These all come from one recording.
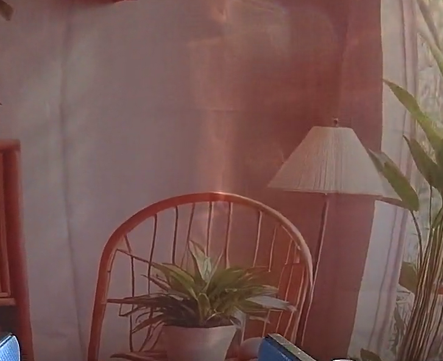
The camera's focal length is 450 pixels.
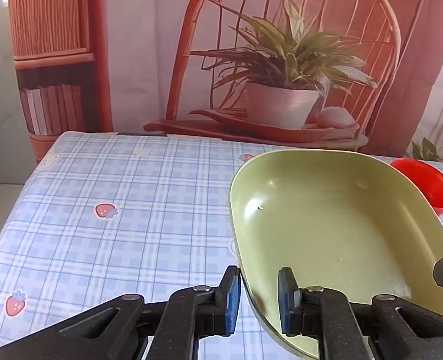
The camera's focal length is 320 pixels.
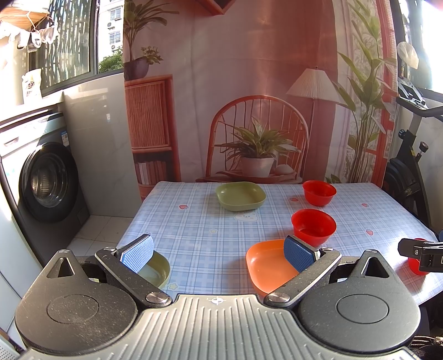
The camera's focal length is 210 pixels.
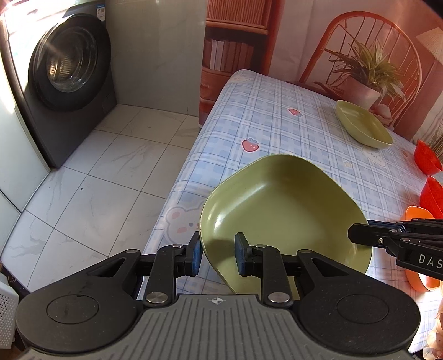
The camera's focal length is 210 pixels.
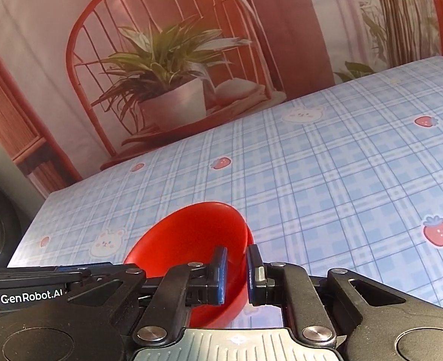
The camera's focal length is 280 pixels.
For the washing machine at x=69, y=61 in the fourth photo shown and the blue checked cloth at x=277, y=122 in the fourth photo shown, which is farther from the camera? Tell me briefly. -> the washing machine
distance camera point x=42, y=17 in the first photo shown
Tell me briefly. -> About 69 cm from the camera.
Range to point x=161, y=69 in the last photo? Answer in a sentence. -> The depth is 51 cm.
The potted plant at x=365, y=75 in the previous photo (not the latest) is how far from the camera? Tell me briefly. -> About 44 cm from the camera.
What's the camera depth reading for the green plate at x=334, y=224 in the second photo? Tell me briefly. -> 19 cm.
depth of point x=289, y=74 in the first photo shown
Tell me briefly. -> Approximately 78 cm.
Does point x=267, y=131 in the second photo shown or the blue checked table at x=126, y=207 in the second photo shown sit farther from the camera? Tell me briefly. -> Looks like point x=267, y=131 in the second photo shown.
